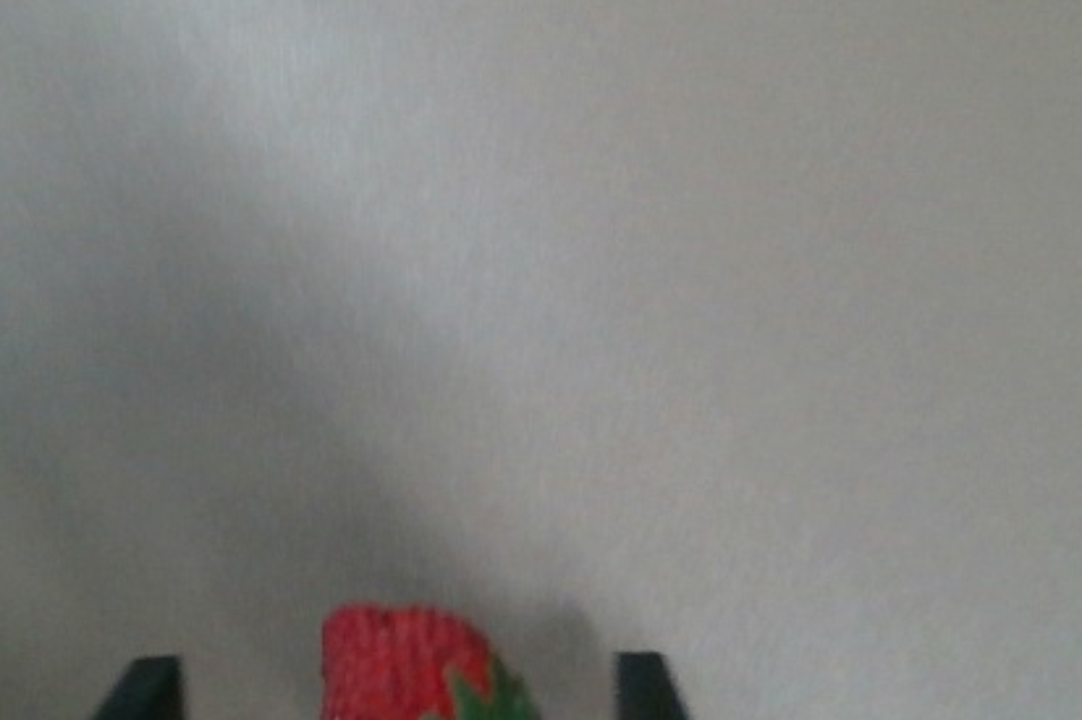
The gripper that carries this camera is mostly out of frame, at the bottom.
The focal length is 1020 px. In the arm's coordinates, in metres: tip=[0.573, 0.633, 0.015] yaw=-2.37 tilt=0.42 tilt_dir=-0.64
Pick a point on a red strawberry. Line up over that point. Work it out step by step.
Red strawberry: at (423, 708)
Going straight down, the gripper lands at: (401, 700)
Error right in the picture ≈ 0.005 m
Error up in the picture ≈ -0.001 m
Picture right, in the arm's axes = (cos(yaw), sin(yaw)) = (cos(-2.37), sin(-2.37)) = (-0.717, -0.697)
Picture up, in the arm's axes = (-sin(yaw), cos(yaw)) = (0.697, -0.717)
Move = error right × picture right + error up × picture up = 0.005 × (-0.717, -0.697) + (-0.001) × (0.697, -0.717) = (-0.004, -0.003) m
Goal = tip + move = (0.573, 0.633) + (-0.004, -0.003) = (0.569, 0.630) m
Distance to move = √((-0.004)² + (-0.003)²) = 0.005 m
Already lined up (within 0.02 m)? 0.005 < 0.02, so yes
